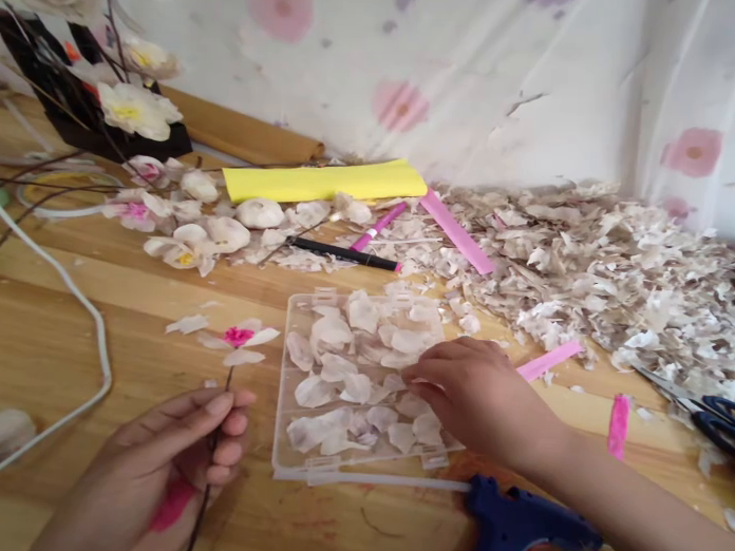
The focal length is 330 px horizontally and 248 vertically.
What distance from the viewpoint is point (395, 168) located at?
0.476 m

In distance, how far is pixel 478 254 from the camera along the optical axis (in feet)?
1.297

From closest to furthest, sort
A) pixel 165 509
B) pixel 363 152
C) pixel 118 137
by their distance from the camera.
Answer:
1. pixel 165 509
2. pixel 118 137
3. pixel 363 152

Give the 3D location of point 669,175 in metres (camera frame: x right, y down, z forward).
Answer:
(0.383, -0.169, 0.381)

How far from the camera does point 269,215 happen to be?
0.378 meters

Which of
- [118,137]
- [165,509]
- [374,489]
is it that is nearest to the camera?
[165,509]

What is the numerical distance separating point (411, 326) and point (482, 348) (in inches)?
3.94

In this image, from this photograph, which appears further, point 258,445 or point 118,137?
point 118,137

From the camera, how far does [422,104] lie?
420 mm

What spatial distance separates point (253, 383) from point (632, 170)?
55.2 cm

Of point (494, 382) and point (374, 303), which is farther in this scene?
point (374, 303)

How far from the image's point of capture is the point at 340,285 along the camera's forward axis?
368mm

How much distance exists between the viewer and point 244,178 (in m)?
0.414

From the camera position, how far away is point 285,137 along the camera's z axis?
0.488m

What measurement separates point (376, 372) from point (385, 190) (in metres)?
0.320

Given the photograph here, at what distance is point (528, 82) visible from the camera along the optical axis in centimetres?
36.5

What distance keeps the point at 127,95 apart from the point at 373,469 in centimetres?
45.4

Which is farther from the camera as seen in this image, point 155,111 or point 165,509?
point 155,111

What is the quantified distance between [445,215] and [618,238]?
8.62 inches

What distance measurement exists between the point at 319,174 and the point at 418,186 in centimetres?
13.6

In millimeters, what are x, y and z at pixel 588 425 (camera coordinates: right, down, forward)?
(217, 196, 297)

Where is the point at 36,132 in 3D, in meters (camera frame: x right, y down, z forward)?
(-0.380, -0.221, 0.439)

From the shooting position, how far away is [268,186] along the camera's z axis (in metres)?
0.420
